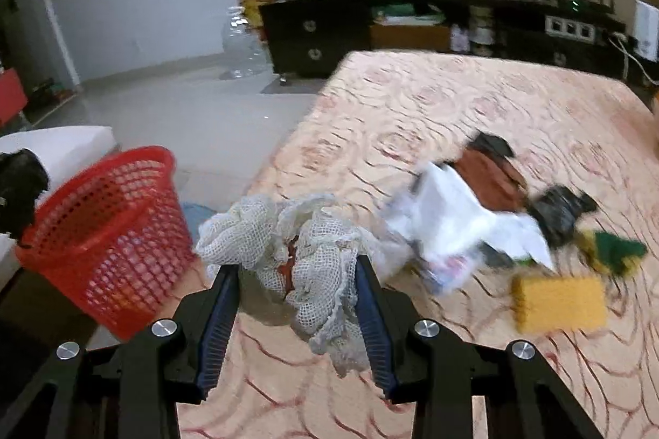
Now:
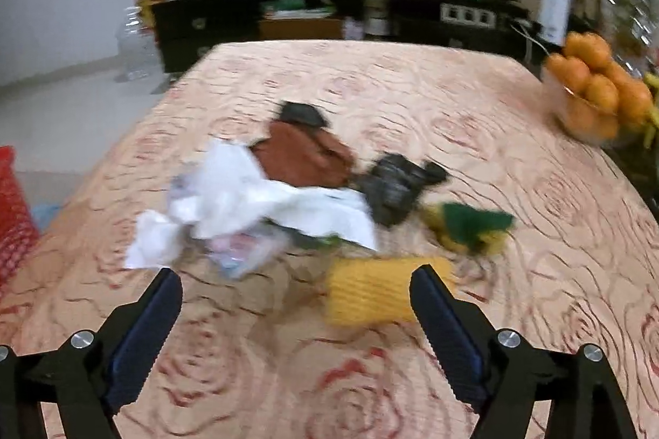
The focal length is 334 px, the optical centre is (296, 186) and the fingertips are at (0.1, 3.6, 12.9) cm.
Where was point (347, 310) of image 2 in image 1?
[535, 322]
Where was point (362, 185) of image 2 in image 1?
[536, 211]
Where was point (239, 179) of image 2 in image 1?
[460, 206]
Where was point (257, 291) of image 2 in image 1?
[456, 305]
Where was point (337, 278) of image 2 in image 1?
[528, 295]
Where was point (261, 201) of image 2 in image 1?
[480, 227]
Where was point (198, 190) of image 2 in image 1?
[409, 211]
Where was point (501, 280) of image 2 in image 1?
[631, 299]
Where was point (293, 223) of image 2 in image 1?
[500, 247]
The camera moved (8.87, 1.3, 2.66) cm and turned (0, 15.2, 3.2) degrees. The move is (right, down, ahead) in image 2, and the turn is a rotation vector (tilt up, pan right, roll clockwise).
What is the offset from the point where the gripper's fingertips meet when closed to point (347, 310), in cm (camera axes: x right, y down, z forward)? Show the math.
Match in image 1: (535, 322)
Lens distortion: too large to triangulate
Estimated depth ~ 18.0 cm
Right of the camera ~ 2.9 cm
Down from the camera ~ 7.1 cm
From the fingertips = (right, down, depth) - fingertips = (2.9, 7.1, 18.0) - (0.1, 3.6, 12.9) = (2.8, 3.5, 5.1) cm
Between the fingers? no
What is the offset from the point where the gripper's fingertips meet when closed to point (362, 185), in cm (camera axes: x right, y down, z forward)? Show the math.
Match in image 1: (536, 211)
Lens distortion: too large to triangulate
Estimated depth ~ 23.6 cm
Right of the camera = (x - centre x) * depth / focal length = (362 - 296) * 23.6 / 334 = 4.7 cm
Down from the camera = (y - centre y) * depth / focal length = (185 - 186) * 23.6 / 334 = -0.1 cm
From the fingertips = (right, down, depth) - fingertips = (4.7, -0.1, 23.6) - (0.1, 3.6, 12.9) = (4.6, -3.7, 10.7) cm
Between the fingers? no
